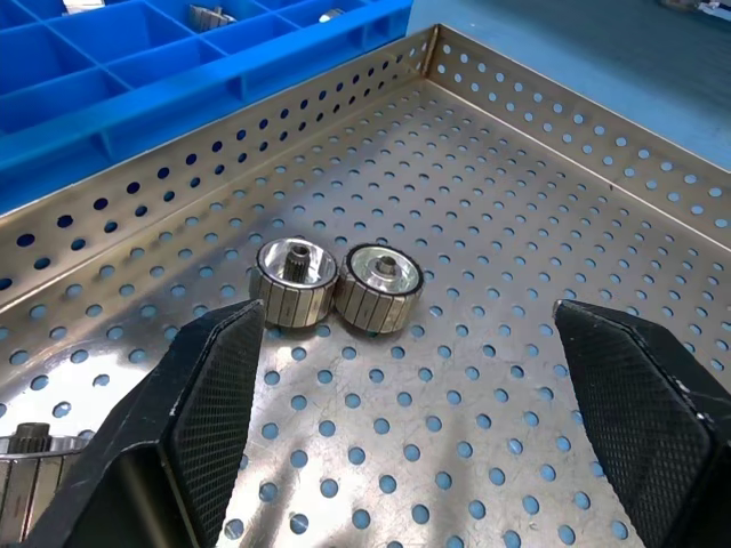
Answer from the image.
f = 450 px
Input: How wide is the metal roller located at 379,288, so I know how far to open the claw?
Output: About 3.3 centimetres.
